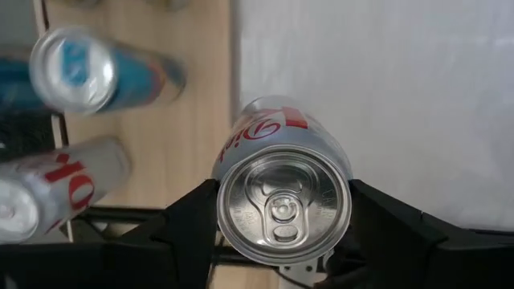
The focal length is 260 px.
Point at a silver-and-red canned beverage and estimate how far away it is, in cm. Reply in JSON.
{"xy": [283, 171], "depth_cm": 10.0}
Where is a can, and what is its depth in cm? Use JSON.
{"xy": [95, 75], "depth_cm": 15.8}
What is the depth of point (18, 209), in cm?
19.7
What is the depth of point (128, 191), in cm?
30.8
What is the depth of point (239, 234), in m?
0.105
